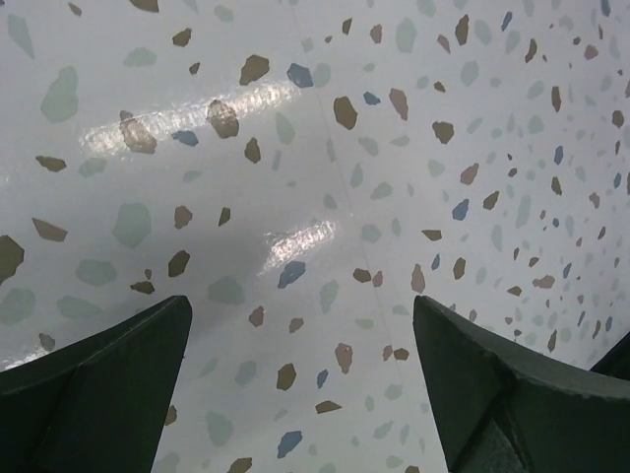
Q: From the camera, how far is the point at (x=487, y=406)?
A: about 3.3 in
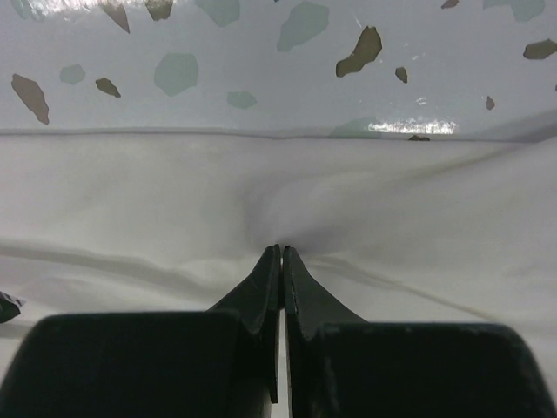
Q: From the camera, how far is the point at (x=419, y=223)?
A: about 5.7 in
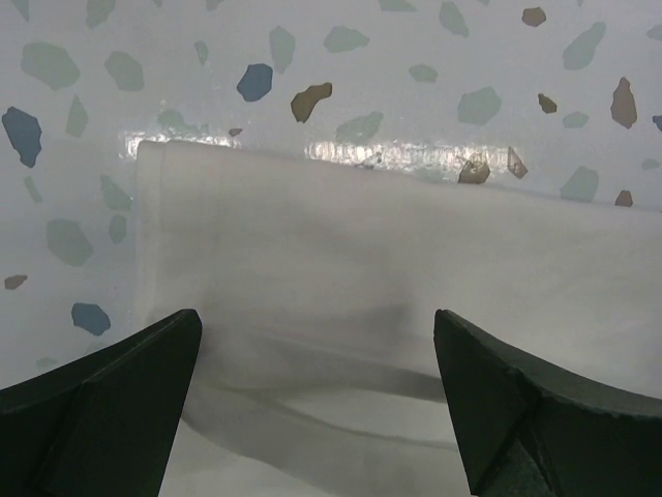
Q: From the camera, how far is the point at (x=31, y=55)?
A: about 5.8 in
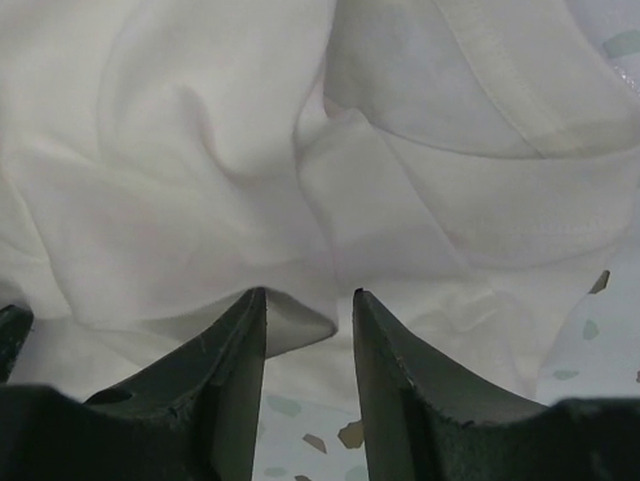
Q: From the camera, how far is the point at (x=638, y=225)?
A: about 6.2 in
